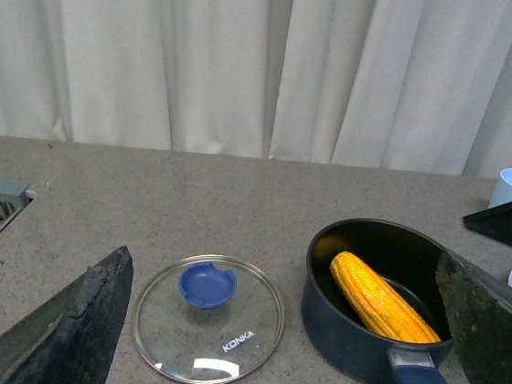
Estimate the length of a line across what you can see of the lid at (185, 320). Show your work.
Real size: about 16.6 cm
Edges: (133, 320), (283, 320)
Size in pixels = 283 - 133 = 150 px
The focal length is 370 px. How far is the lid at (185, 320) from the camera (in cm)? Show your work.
Distance = focal length * real size / size in pixels = 370 * 16.6 / 150 = 40.9 cm
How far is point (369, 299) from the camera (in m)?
0.377
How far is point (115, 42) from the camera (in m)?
0.622
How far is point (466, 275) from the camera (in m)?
0.086
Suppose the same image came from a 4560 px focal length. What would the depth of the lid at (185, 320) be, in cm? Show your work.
Distance = focal length * real size / size in pixels = 4560 * 16.6 / 150 = 504.6 cm
